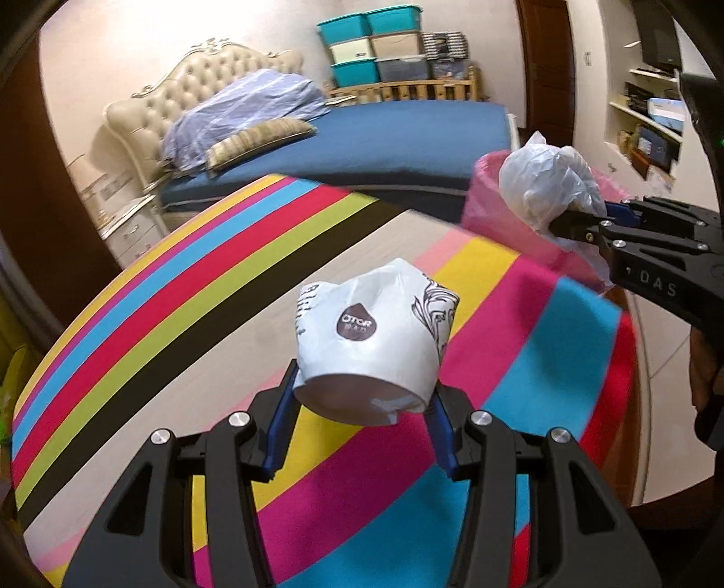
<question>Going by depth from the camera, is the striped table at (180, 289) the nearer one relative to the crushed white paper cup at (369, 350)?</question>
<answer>nope</answer>
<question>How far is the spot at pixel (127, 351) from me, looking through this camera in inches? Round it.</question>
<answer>8 inches</answer>
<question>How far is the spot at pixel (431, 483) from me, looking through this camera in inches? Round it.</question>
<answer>4 inches</answer>
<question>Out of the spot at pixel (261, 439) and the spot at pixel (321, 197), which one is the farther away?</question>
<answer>the spot at pixel (321, 197)</answer>
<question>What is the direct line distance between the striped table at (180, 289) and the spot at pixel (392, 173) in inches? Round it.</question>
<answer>26 inches</answer>
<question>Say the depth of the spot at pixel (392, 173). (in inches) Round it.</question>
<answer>29 inches</answer>
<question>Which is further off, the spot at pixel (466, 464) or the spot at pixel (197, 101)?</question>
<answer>the spot at pixel (197, 101)</answer>
